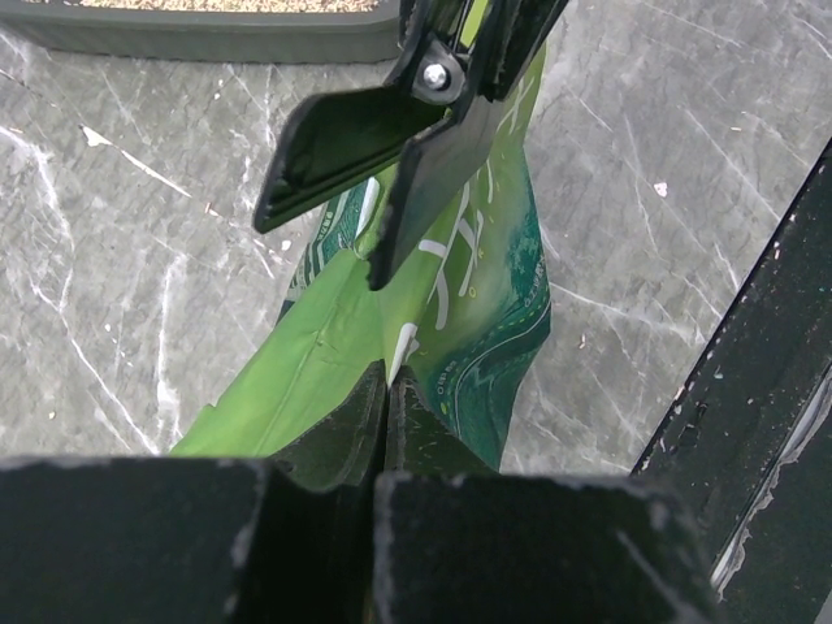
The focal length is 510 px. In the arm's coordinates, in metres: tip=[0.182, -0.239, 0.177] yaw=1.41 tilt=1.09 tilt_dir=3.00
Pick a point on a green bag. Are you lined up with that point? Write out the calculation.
Green bag: at (460, 315)
Where the gripper would land if it went straight down: (417, 399)
Error right in the picture ~ 0.020 m
Error up in the picture ~ 0.020 m
Picture right, in the arm's axes = (cos(yaw), sin(yaw)) = (cos(1.41), sin(1.41)) = (0.160, 0.987)
Picture up, in the arm's axes = (-sin(yaw), cos(yaw)) = (-0.987, 0.160)
Move = error right * picture right + error up * picture up = 0.020 * (0.160, 0.987) + 0.020 * (-0.987, 0.160) = (-0.017, 0.023) m
Goal = tip + move = (0.182, -0.239) + (-0.017, 0.023) = (0.165, -0.216) m
Distance to move = sqrt((-0.017)**2 + 0.023**2) = 0.029 m
Lined up (within 0.02 m)? 0.029 >= 0.02, so no
